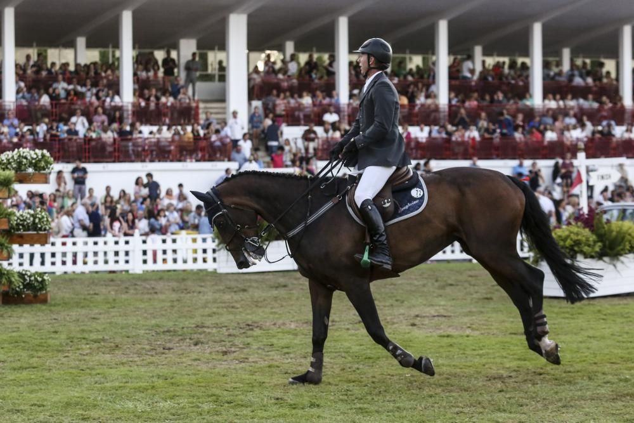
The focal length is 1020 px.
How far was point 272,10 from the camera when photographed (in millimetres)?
33594

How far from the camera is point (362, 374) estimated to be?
30.6 feet

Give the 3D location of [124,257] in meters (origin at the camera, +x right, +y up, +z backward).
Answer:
(-4.06, -0.96, -21.56)

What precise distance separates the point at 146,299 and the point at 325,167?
7.67 meters

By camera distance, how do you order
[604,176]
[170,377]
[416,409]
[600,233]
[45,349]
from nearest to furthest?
[416,409], [170,377], [45,349], [600,233], [604,176]

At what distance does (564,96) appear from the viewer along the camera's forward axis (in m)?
38.2

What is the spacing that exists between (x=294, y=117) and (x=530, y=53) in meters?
10.3

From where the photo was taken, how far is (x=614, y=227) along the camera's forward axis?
15.9 meters

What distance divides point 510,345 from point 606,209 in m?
9.81

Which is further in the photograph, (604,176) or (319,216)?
(604,176)

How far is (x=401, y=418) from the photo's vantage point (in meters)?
7.45

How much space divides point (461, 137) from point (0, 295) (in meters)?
19.3

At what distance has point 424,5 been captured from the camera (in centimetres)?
3434

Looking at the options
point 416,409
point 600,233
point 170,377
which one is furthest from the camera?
point 600,233

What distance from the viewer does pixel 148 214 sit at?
2447cm

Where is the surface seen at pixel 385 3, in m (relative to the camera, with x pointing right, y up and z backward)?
(2.27, 6.86, -33.72)

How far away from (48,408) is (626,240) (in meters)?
10.6

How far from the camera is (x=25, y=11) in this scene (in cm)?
3231

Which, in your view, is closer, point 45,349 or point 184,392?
point 184,392

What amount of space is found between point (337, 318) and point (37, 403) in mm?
5993

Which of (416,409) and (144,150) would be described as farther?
(144,150)

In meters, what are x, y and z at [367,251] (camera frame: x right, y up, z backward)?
(0.43, -0.34, -8.74)

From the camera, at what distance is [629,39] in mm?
38875
